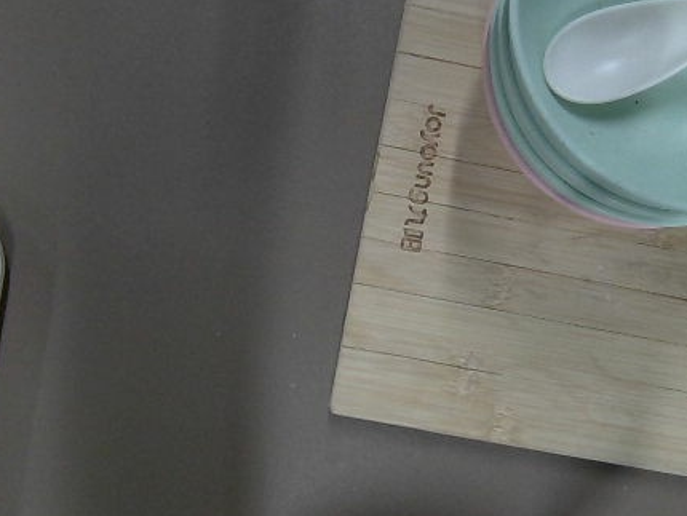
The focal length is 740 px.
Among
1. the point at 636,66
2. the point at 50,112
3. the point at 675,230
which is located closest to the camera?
the point at 636,66

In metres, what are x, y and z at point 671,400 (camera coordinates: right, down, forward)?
(0.160, 0.069, 0.350)

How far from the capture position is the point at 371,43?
1.197ft

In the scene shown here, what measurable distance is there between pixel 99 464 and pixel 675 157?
0.301 metres

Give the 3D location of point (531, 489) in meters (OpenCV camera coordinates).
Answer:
(0.095, 0.117, 0.367)

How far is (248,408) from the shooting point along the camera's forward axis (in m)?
0.370

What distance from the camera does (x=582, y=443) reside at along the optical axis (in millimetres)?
352

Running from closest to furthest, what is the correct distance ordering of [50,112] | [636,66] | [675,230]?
[636,66]
[675,230]
[50,112]

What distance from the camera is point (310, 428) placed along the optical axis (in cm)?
36.9

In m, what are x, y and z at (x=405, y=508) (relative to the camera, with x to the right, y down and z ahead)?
(0.031, 0.126, 0.369)

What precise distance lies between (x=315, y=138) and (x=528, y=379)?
6.19 inches

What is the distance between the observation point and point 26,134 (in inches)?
14.60

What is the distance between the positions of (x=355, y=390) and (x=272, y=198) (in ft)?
0.336

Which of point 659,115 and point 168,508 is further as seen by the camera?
point 168,508

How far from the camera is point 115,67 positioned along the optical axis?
14.53 inches

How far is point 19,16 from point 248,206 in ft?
0.469

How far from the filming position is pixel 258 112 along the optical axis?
36.8cm

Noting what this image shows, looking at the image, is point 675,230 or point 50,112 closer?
point 675,230

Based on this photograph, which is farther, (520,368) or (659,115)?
(520,368)

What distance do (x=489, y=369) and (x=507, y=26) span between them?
16.7 centimetres

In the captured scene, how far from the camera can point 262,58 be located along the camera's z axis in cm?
36.7

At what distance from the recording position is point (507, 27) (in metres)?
0.254

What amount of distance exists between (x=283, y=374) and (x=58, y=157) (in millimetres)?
153
